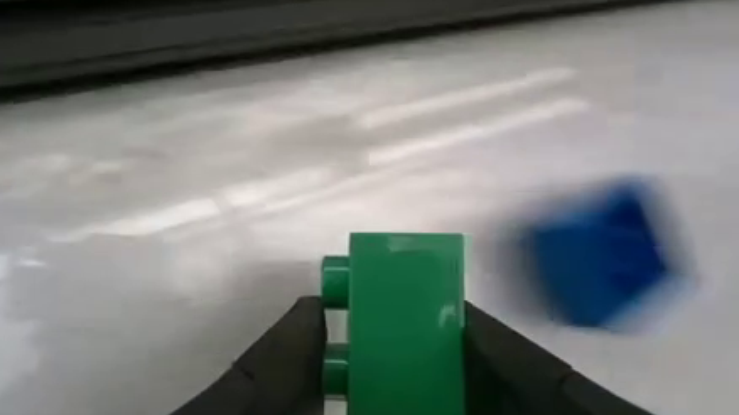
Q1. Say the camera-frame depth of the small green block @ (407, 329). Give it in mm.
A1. Roughly 88 millimeters.

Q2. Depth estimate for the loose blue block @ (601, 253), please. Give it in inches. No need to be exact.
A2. Somewhere near 6 inches.

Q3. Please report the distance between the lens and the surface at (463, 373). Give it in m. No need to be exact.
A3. The camera is 0.09 meters from the surface at (463, 373).

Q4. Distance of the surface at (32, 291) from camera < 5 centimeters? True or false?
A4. false

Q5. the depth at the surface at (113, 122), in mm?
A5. Looks like 118 millimeters.

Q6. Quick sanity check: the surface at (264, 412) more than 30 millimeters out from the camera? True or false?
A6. true

